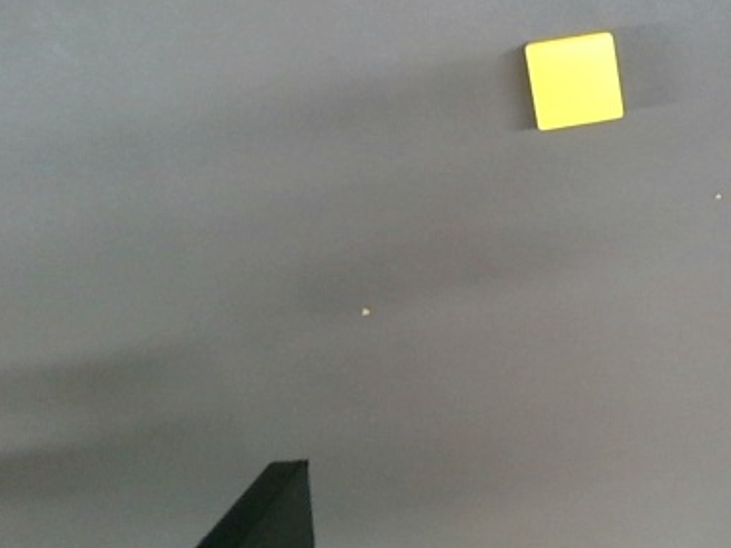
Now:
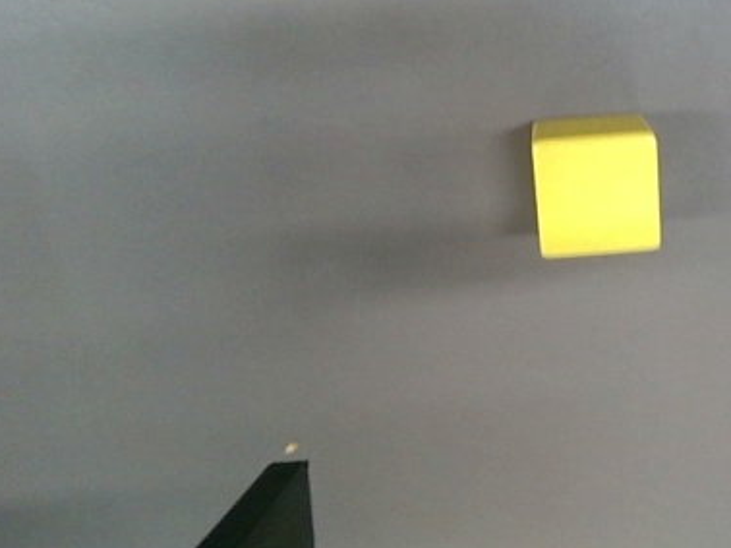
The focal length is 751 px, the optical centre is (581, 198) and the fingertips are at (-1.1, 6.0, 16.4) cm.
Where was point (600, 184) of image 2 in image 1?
[577, 73]
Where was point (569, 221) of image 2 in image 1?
[557, 105]
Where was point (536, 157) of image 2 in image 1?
[529, 55]
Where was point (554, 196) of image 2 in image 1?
[544, 85]
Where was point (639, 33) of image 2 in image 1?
out of view
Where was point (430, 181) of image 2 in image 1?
[455, 90]
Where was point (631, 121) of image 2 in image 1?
[598, 32]
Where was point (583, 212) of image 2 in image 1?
[565, 93]
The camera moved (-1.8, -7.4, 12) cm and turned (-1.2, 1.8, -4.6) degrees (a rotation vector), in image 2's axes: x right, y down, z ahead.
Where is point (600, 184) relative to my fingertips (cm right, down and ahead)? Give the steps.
Match in image 1: (577, 73)
Lens distortion: small
Without the rotation = (577, 73) rotated by (1.2, -1.8, 4.6) degrees = (564, 56)
Shift in y = 56 − 184 = -128 px
Pixels from centre = 56 − 198 = -142 px
Depth = (focal length × move down − pixels from centre × move ahead) / shift = (751 × (-7.4) − (-142) × 12) / (-128) = (-5557.4 − (-1704)) / (-128) = -3853.4 / (-128) = 30.1 cm
Right of the camera = (x − centre x) × depth / focal length = (600 − 581) × 30.1 / 751 = 0.8 cm
Down from the camera = (y − centre y) × depth / focal length = (184 − 198) × 30.1 / 751 = -0.6 cm
Offset = (right, down, depth) − fingertips = (0.8, -0.6, 30.1) − (-1.1, 6.0, 16.4) = (1.9, -6.6, 13.7) cm
If I closed now, would that point be between the fingertips? no
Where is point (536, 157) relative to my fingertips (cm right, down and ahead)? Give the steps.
Match in image 1: (529, 55)
Lens distortion: small
Without the rotation = (529, 55) rotated by (1.2, -1.8, 4.6) degrees = (517, 34)
Shift in y = 34 − 157 = -123 px
Pixels from centre = 34 − 198 = -164 px
Depth = (focal length × move down − pixels from centre × move ahead) / shift = (751 × (-7.4) − (-164) × 12) / (-123) = (-5557.4 − (-1968)) / (-123) = -3589.4 / (-123) = 29.2 cm
Right of the camera = (x − centre x) × depth / focal length = (536 − 581) × 29.2 / 751 = -1.7 cm
Down from the camera = (y − centre y) × depth / focal length = (157 − 198) × 29.2 / 751 = -1.6 cm
Offset = (right, down, depth) − fingertips = (-1.7, -1.6, 29.2) − (-1.1, 6.0, 16.4) = (-0.6, -7.6, 12.8) cm
If I closed now, would that point be between the fingertips? no
